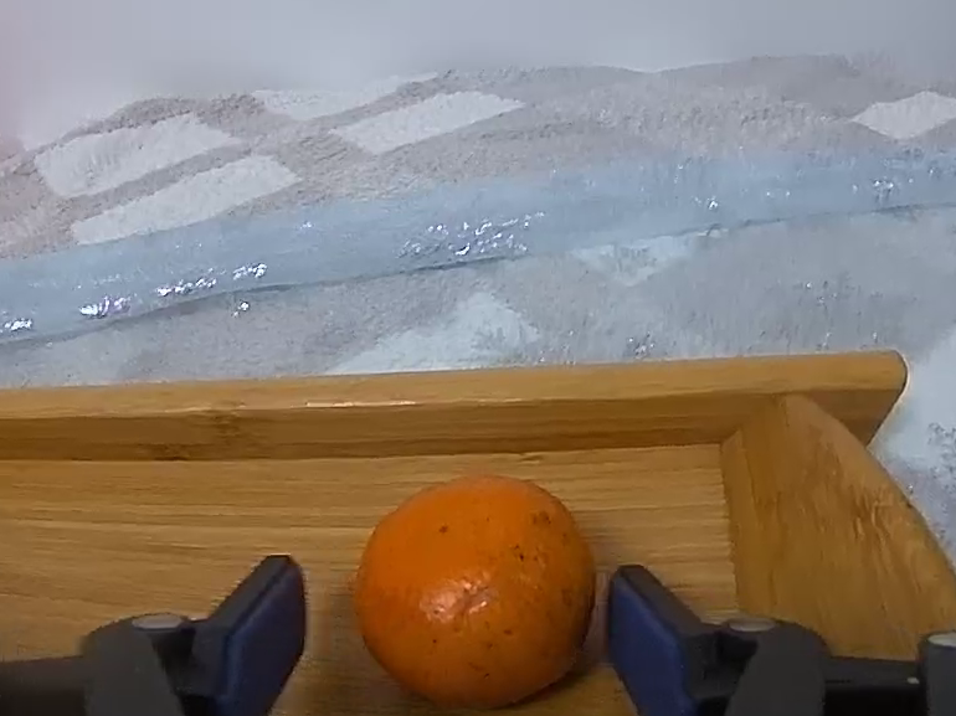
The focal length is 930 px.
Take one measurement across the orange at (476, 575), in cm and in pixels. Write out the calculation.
Physical span: about 4.1 cm
Edge pixels: (470, 707), (481, 475)
Apparent span = sqrt((481 - 470)^2 + (707 - 475)^2) = 232 px
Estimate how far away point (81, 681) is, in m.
0.087
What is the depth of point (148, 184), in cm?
41.8
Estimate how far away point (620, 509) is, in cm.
19.5
